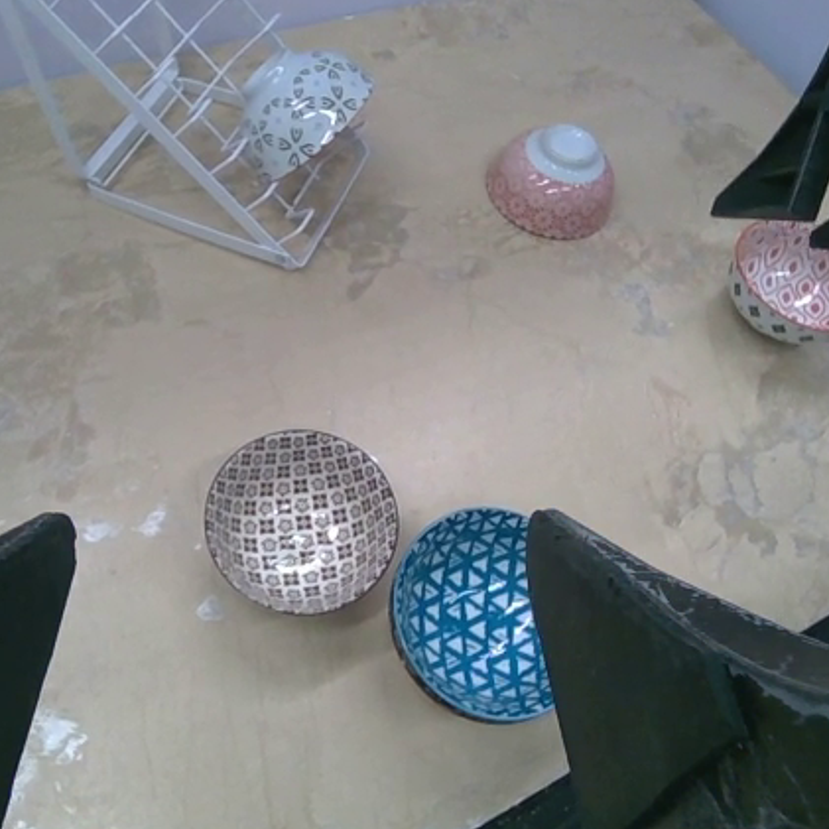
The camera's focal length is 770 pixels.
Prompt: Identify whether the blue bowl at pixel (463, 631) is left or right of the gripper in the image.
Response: right

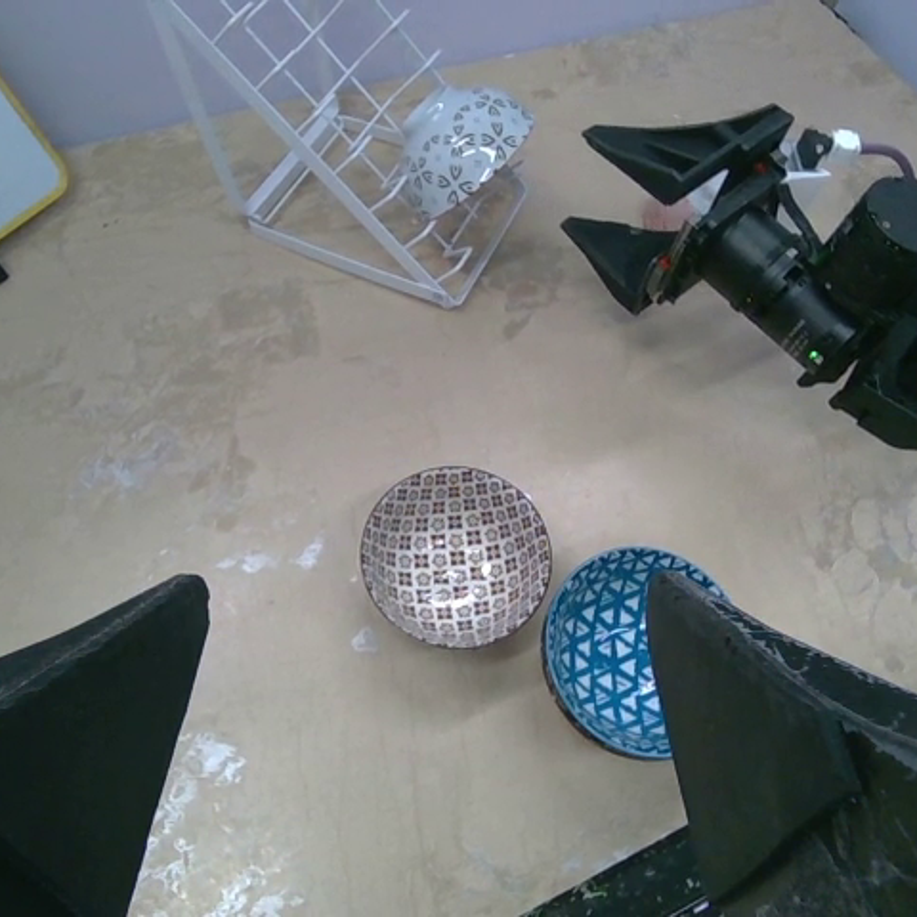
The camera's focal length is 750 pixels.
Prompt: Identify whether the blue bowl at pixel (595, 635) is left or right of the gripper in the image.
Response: right

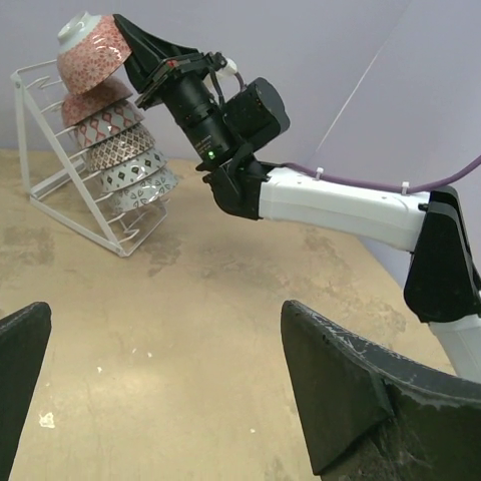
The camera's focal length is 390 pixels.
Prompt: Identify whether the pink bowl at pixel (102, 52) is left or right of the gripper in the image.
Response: left

